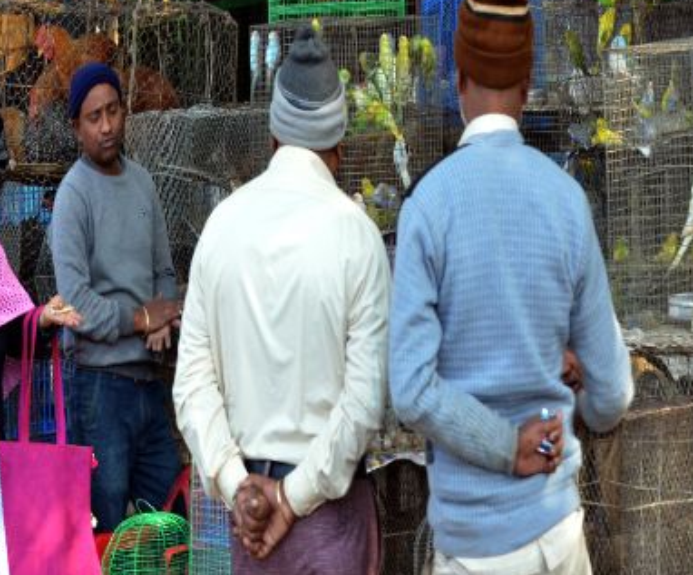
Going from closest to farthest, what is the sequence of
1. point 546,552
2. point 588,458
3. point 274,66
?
point 546,552 → point 588,458 → point 274,66

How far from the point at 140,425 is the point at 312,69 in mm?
2425

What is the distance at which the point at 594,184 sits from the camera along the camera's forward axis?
6.25m

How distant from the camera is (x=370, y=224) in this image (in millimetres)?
4118

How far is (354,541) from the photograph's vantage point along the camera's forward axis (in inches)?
160

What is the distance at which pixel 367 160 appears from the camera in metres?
6.61

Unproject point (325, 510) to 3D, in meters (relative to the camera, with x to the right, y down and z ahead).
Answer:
(-0.04, 0.48, 4.02)

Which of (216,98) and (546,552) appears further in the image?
(216,98)

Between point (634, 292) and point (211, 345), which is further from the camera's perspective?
point (634, 292)

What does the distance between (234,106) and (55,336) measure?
148cm

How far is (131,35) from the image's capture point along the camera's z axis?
7542 millimetres

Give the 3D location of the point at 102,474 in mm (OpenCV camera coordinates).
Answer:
(-800, 613, 6179)

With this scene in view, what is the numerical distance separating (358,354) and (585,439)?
1.14m

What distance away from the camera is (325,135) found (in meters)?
4.13

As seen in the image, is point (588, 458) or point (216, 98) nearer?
point (588, 458)

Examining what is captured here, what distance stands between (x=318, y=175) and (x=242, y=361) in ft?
1.46

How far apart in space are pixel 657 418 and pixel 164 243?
2.20 metres

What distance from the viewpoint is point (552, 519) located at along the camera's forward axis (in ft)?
12.0

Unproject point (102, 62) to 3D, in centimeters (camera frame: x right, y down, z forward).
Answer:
(-93, -86, 717)

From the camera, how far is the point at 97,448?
20.3 ft

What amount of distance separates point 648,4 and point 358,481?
265 centimetres

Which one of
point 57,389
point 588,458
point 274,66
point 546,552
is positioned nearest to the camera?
point 546,552

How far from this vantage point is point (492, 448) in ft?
11.7
